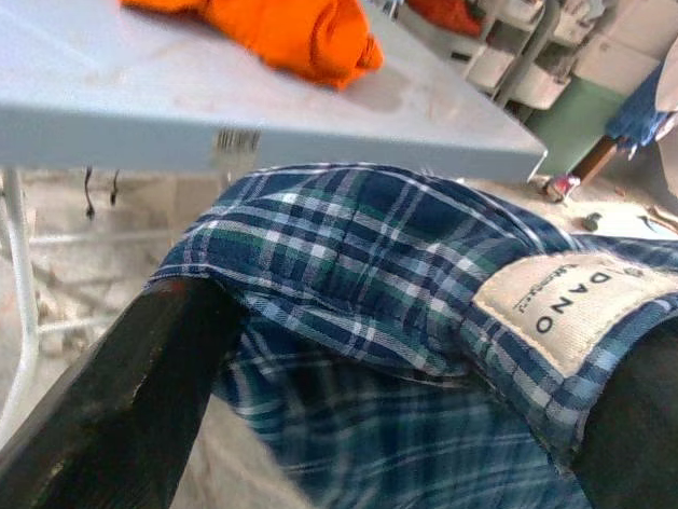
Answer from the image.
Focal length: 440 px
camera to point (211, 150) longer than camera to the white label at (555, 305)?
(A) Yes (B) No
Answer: (A)
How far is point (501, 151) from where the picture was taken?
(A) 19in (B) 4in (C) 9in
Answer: (A)
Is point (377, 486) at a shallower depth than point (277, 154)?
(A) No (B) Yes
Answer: (B)
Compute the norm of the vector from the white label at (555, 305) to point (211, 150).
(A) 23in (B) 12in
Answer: (B)
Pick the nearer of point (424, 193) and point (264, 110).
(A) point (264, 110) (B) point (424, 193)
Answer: (B)
